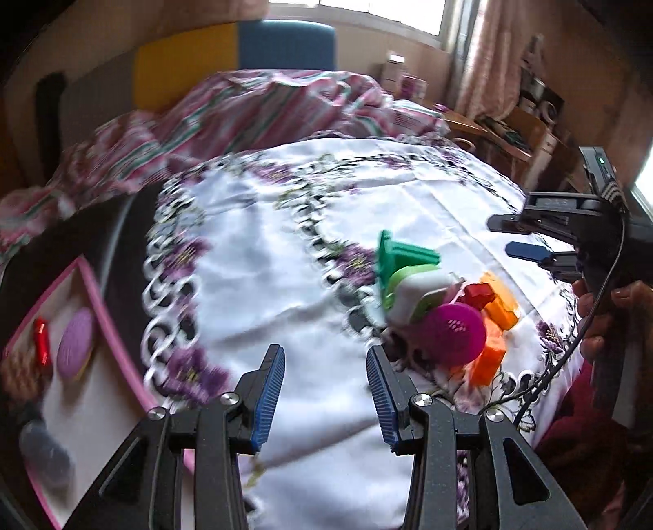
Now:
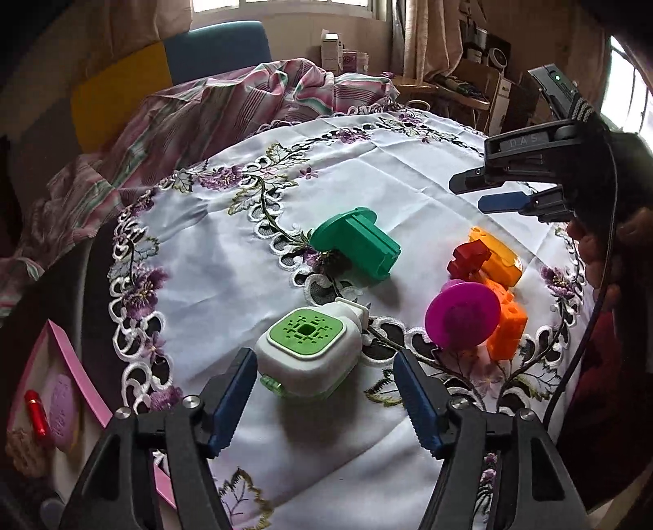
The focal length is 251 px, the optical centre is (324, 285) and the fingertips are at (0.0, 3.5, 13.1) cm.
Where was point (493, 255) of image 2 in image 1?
[497, 299]
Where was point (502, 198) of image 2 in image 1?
[526, 247]
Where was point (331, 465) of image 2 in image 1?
[322, 441]
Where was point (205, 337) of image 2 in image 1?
[236, 310]
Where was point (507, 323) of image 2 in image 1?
[488, 351]
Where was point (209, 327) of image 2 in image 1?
[242, 302]
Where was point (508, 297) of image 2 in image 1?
[499, 335]
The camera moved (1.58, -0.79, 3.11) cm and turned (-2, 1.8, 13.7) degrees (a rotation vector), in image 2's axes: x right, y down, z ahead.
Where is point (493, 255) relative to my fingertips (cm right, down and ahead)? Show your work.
Same point in image 1: (497, 299)
Lens distortion: too large to triangulate
Depth by eye ≈ 19.7 cm
Right of the camera ≈ 16.0 cm
Down from the camera ≈ -2.8 cm
From the fingertips = (right, down, depth) - fingertips = (16.0, -2.8, 19.7) - (0.0, 3.5, 13.1) = (16.0, -6.3, 6.6) cm
If I closed now, would that point be between the fingertips? no
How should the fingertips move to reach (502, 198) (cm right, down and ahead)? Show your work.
Same point in image 1: (526, 247)
Lens distortion: too large to triangulate
Depth by eye ≈ 18.2 cm
Right of the camera ≈ 16.8 cm
Down from the camera ≈ -8.2 cm
From the fingertips = (right, down, depth) - fingertips = (16.8, -8.2, 18.2) - (0.0, 3.5, 13.1) = (16.8, -11.7, 5.1) cm
If I closed now, would that point be between the fingertips? no
